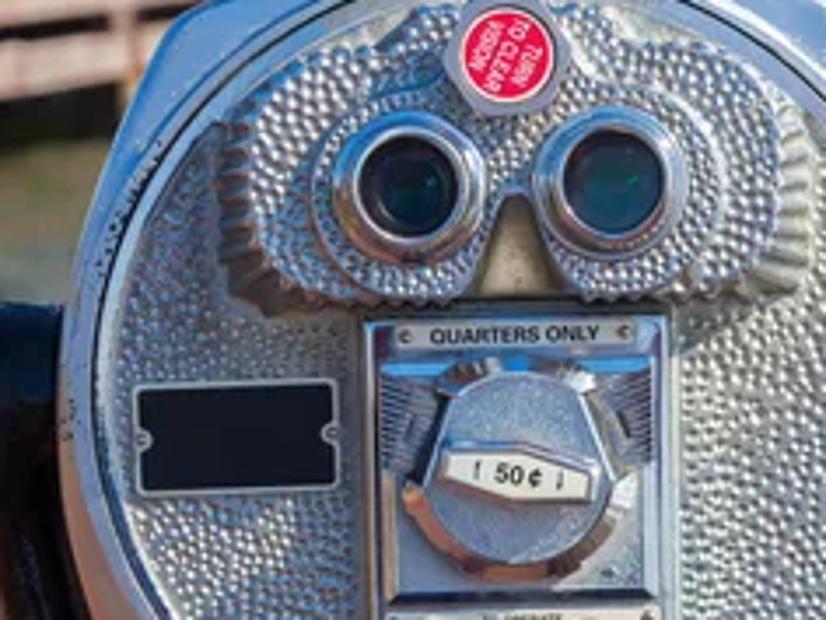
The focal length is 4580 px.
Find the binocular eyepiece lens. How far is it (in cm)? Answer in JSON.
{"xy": [407, 187], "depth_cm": 147.6}
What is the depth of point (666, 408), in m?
1.47
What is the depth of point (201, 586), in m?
1.49
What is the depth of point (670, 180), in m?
1.47
